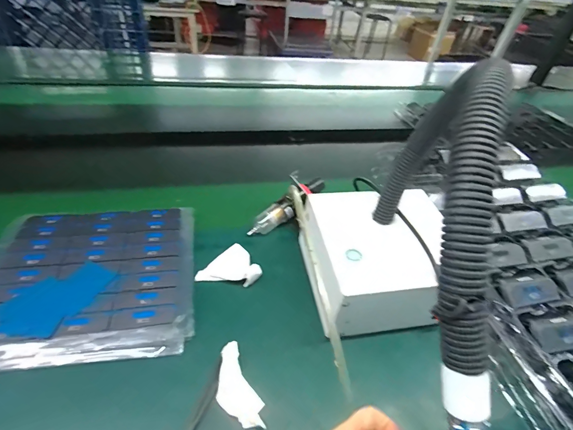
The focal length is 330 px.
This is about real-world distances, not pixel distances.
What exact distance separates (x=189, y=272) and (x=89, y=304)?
123mm

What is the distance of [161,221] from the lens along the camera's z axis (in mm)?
525

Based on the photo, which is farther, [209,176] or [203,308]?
[209,176]

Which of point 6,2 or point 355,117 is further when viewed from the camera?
point 6,2

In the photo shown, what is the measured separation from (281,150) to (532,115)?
32.93 inches

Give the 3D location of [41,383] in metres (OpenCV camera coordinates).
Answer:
(-0.260, 0.179, 0.350)

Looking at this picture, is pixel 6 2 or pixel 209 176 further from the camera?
pixel 6 2

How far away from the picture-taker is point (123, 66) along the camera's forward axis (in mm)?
1238

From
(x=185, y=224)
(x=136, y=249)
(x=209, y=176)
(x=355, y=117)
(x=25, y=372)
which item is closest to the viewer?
(x=25, y=372)

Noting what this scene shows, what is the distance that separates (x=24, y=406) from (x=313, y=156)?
2.214ft

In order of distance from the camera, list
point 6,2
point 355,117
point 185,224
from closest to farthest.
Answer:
point 185,224
point 355,117
point 6,2

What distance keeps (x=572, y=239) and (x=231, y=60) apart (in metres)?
2.158

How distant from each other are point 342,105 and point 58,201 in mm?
813

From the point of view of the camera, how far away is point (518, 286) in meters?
0.418

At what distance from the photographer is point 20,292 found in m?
0.408

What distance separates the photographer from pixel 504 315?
0.404 m

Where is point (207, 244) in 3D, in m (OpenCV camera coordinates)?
(-0.123, 0.046, 0.514)

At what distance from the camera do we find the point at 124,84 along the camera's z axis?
40.33 inches

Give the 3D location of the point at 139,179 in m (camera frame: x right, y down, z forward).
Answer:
(-0.317, -0.076, 0.710)

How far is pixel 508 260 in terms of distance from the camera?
1.504 feet

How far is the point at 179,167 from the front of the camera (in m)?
0.738

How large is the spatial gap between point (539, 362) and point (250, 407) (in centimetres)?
33.3

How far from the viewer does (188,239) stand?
49.8 cm
